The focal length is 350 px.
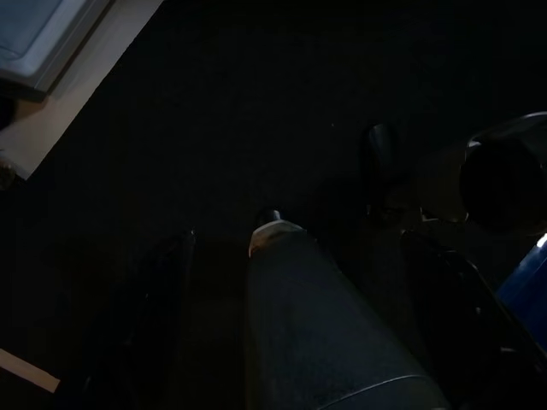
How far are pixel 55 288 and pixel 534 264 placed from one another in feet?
2.96

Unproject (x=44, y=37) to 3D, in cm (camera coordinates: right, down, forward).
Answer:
(-33.2, -23.9, 50.0)

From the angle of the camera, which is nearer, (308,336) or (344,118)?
(308,336)

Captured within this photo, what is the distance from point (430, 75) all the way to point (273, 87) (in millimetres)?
288

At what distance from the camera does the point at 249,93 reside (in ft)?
2.02

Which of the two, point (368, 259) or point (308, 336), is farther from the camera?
point (368, 259)

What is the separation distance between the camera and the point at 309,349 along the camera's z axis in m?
0.12

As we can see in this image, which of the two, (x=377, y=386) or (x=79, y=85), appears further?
(x=79, y=85)

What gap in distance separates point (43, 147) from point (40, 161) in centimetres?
2.5

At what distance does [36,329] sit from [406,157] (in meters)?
0.73

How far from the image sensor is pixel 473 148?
0.28 meters

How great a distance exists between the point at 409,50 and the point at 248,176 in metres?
0.37

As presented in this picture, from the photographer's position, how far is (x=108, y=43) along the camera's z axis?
58.5 cm

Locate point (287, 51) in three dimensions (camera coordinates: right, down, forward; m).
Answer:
(0.022, -0.267, 0.612)

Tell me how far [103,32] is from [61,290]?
1.481ft

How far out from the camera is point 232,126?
0.62m

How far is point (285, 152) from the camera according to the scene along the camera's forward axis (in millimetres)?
629

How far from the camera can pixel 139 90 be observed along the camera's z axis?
59.9 cm

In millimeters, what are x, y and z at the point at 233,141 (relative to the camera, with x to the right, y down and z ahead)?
(-74, -110, 621)

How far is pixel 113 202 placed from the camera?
0.61 meters

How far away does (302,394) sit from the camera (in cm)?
10.8
